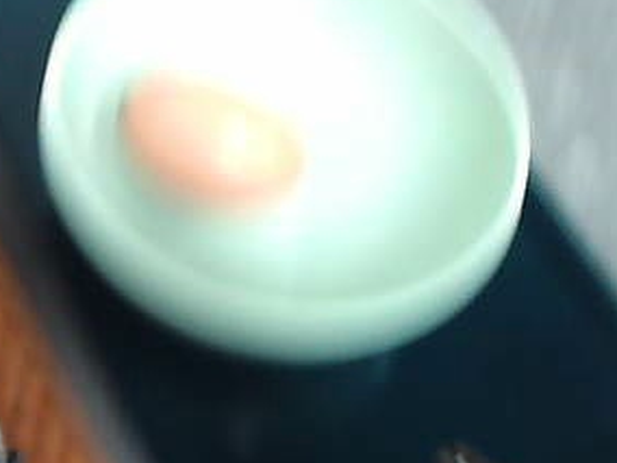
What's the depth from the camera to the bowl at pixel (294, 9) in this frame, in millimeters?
Looks like 326 millimeters.

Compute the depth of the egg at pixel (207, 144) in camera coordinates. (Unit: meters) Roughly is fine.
Roughly 0.32 meters from the viewpoint.

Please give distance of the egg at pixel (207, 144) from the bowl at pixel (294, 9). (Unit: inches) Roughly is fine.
Roughly 2 inches in a straight line.

